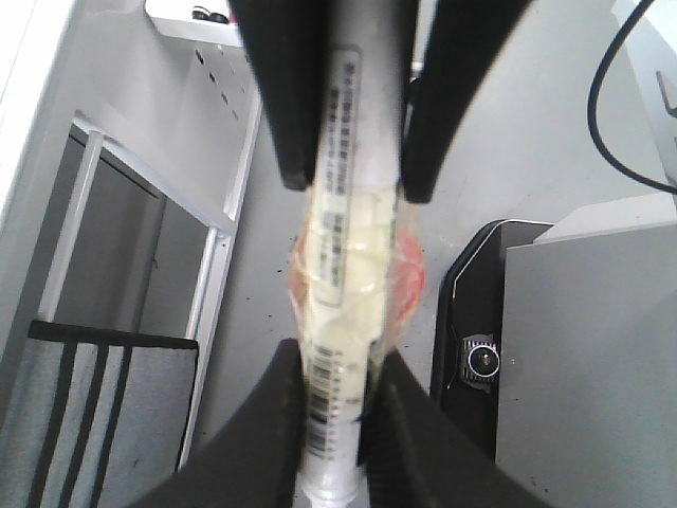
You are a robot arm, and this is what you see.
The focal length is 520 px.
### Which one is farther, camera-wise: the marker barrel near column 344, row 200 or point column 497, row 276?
point column 497, row 276

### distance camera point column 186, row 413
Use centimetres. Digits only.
58.4

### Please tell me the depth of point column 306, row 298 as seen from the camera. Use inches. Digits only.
3.7

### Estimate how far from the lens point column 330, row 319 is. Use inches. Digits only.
3.6

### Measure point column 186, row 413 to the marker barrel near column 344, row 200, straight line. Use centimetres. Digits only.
56.6

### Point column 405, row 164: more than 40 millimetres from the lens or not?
Yes

